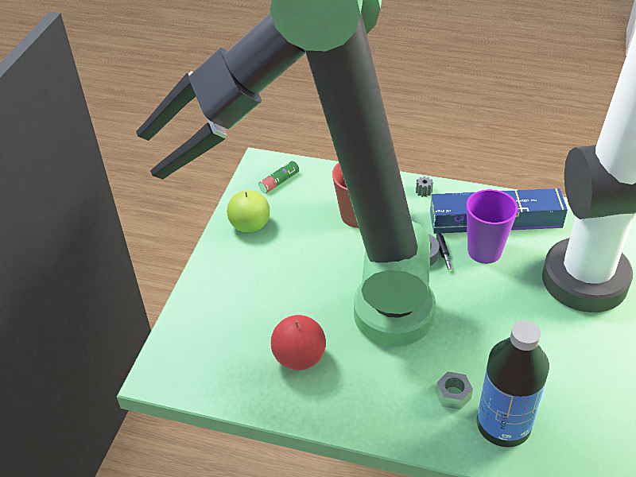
Input: How far off is the box from whoever took this picture?
Output: 3.9 feet
Input: From this vantage point, how far off is the gear?
Output: 4.1 feet
Input: closest to cam between the nut and the battery?
Output: the nut
Input: Tell me the distance between the nut near (458, 383) and the battery near (278, 176).
Output: 1.5 feet
